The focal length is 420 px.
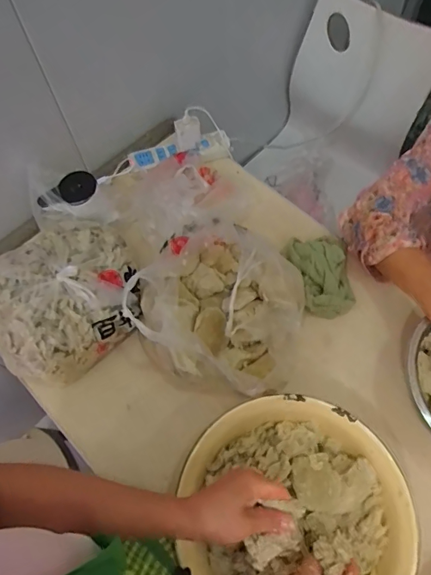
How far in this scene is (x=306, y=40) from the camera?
1.05 m

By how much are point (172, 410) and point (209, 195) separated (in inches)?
14.34

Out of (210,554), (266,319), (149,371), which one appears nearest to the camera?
(210,554)

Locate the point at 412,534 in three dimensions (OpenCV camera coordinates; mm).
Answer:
(226, 283, 484)

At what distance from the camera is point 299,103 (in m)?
1.19

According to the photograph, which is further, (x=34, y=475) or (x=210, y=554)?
(x=210, y=554)

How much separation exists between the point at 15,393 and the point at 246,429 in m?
0.65

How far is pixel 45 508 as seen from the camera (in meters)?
0.39

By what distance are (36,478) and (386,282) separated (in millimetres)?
581

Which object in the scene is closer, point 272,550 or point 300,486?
point 272,550

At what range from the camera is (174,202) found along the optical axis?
67.1cm

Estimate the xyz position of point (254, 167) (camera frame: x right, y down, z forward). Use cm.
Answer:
(10.6, -32.7, 114.9)

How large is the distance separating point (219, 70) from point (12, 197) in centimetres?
91.0

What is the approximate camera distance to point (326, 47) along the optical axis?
1.03 m

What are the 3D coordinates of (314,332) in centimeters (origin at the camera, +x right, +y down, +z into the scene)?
(16.0, 7.4, 68.2)

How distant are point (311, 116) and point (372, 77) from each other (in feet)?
0.69

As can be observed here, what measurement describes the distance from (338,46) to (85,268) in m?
0.84

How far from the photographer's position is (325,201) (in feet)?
3.78

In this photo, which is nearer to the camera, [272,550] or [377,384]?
[272,550]

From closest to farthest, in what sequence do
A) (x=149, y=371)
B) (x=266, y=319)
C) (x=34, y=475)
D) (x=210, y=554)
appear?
(x=34, y=475), (x=210, y=554), (x=266, y=319), (x=149, y=371)

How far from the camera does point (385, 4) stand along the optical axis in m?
1.25

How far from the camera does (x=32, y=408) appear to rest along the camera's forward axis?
0.99 m

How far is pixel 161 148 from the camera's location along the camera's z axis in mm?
824
